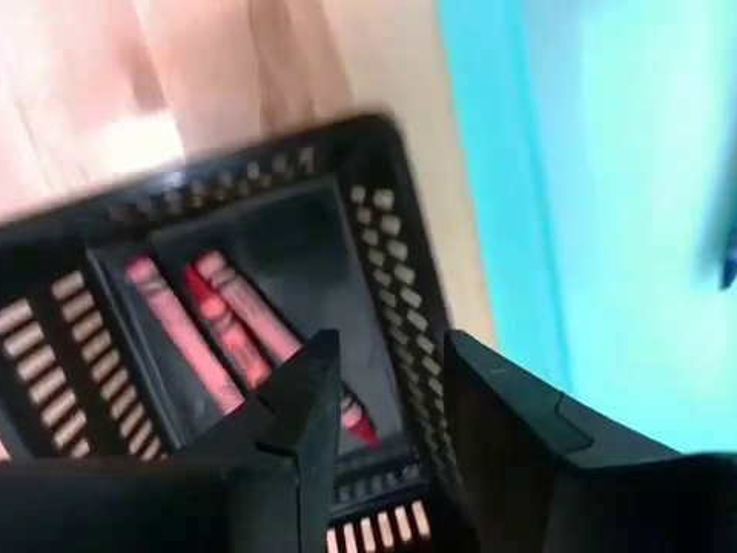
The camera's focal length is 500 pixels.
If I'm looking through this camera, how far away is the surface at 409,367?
0.162 m
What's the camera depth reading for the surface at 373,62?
0.156 m
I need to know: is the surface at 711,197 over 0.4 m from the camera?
No
